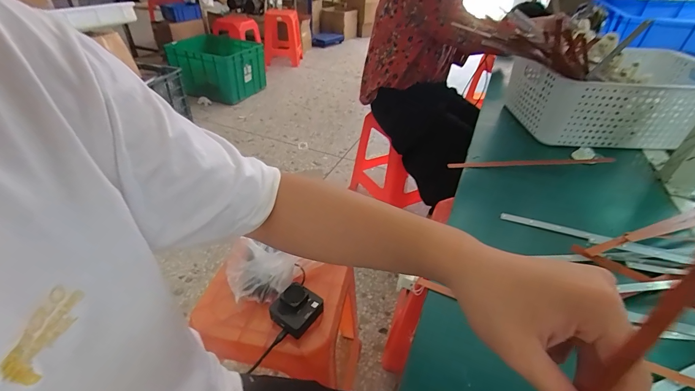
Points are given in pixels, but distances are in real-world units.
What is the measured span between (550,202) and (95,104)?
0.597 meters

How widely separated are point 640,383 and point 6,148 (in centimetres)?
34.3

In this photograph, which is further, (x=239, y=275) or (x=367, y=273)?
(x=367, y=273)

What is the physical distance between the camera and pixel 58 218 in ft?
0.618

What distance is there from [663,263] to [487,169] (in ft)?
0.819

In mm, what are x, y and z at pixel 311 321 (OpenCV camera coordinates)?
(-66, 230, 597)

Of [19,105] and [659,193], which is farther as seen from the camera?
[659,193]

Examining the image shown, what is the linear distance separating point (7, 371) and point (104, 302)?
61 millimetres

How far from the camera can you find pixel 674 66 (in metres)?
0.694

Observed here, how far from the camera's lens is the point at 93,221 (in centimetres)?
20.8

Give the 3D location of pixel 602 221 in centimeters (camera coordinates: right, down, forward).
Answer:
(40.8, 4.1, 52.2)

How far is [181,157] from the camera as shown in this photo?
255 millimetres

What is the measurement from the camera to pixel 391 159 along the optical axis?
1602 mm

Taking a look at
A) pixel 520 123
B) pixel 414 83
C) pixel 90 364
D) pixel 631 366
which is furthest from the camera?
pixel 414 83

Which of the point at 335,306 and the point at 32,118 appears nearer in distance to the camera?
the point at 32,118

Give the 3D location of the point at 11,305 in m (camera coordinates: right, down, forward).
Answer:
(-0.174, 0.057, 0.169)

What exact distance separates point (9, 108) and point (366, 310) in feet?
3.726

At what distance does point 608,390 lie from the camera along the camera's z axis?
0.578ft

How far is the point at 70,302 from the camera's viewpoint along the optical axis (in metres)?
0.205

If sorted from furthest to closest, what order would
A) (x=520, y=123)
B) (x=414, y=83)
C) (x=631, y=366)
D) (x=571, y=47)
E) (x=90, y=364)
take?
(x=414, y=83), (x=520, y=123), (x=571, y=47), (x=90, y=364), (x=631, y=366)

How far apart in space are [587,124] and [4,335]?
0.763 meters

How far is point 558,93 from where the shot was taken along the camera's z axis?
0.572 meters

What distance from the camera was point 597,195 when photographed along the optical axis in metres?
0.536
